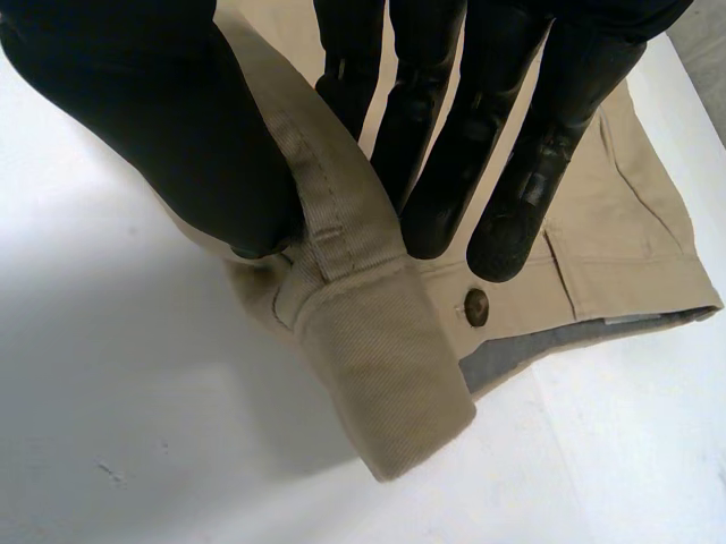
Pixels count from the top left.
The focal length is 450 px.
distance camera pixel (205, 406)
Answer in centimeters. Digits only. 15.3
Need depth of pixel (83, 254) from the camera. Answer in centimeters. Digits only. 14.9
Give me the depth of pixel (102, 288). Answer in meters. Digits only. 0.149
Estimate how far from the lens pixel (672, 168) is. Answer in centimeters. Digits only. 45.9
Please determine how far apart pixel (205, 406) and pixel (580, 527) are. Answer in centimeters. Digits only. 20.2
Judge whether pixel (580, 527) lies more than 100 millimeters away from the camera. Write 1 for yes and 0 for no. 1
